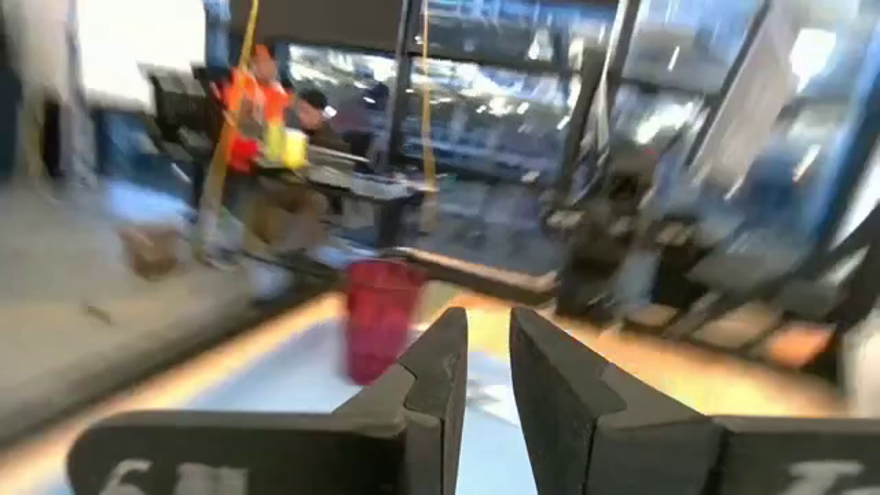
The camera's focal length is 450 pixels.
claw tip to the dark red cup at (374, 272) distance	38.2 centimetres.
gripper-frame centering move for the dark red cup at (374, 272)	Left 8.6 centimetres, then down 13.1 centimetres.
